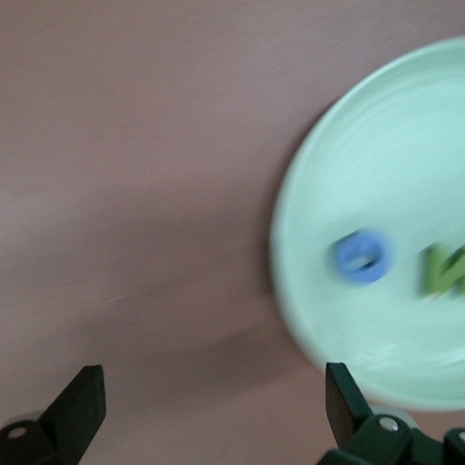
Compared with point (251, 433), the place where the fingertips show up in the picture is higher.
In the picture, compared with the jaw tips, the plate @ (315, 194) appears higher.
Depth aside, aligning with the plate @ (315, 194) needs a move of 2.1 in right and 3.0 in up.
